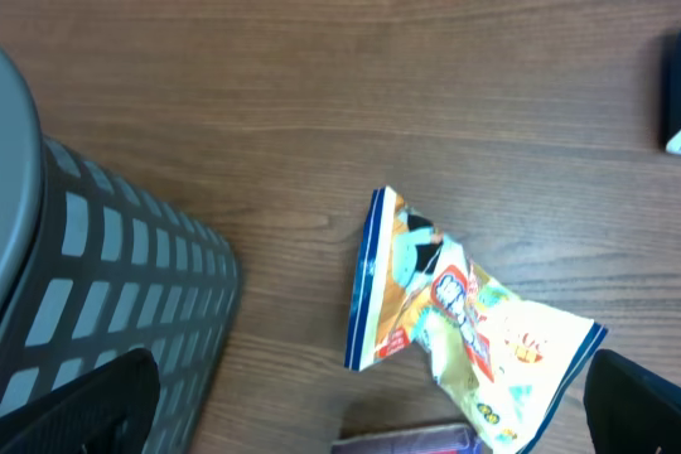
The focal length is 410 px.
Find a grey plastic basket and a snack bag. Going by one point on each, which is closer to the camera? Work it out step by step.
Grey plastic basket: at (98, 275), depth ≈ 18.4 cm
Snack bag: at (510, 347), depth ≈ 31.9 cm
Comparison: 18.4 < 31.9
Closer to the camera: grey plastic basket
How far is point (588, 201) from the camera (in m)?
0.364
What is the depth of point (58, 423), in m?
0.063
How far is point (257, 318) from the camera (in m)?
0.390
